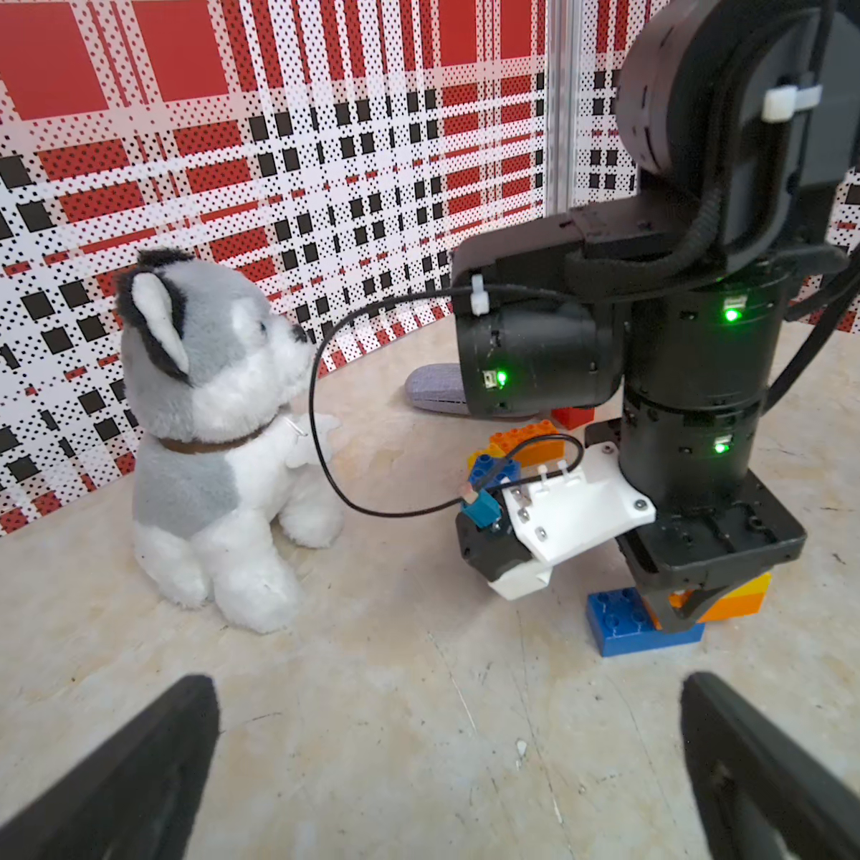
1. Give the true size of the stuffed dog along its longest axis. Tell me briefly.
It's 223 millimetres long.
